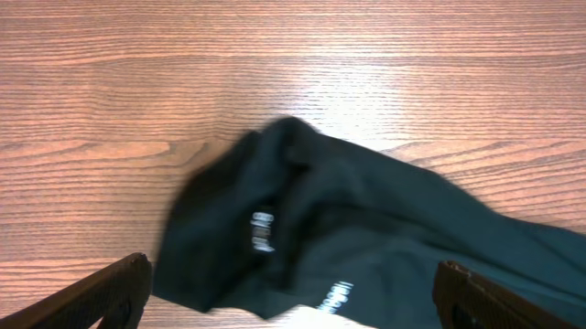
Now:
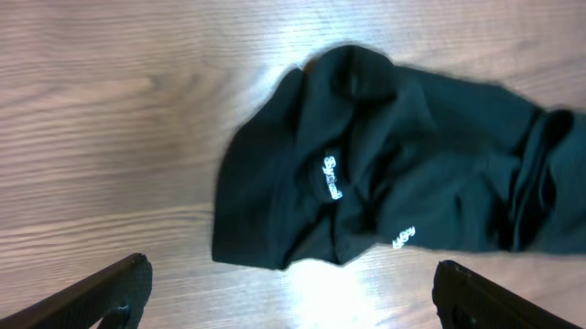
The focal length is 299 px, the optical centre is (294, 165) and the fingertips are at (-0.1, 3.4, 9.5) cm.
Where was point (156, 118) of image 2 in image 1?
[166, 175]
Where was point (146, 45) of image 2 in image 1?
[168, 116]
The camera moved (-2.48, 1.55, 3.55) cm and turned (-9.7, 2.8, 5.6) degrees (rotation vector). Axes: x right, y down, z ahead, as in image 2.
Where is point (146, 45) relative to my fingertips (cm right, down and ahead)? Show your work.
In image 1: (168, 116)
Lens distortion: small
Without the rotation = (168, 116) rotated by (9.7, -2.8, -5.6) degrees = (138, 75)
Parallax in y = 75 - 45 = 30 px
Pixels from centre = 75 - 165 = -90 px
Depth = (focal length * move down - pixels from centre * move ahead) / parallax = (299 * 1.55 - (-90) * 3.55) / 30 = (463.45 - (-319.5)) / 30 = 782.95 / 30 = 26.1 cm
Right of the camera ≈ -13.1 cm
Down from the camera ≈ -10.6 cm
From the fingertips = (right, down, depth) - fingertips = (-13.1, -10.6, 26.1) - (-0.1, 3.4, 9.5) = (-13.0, -14.0, 16.6) cm
Between the fingers? no
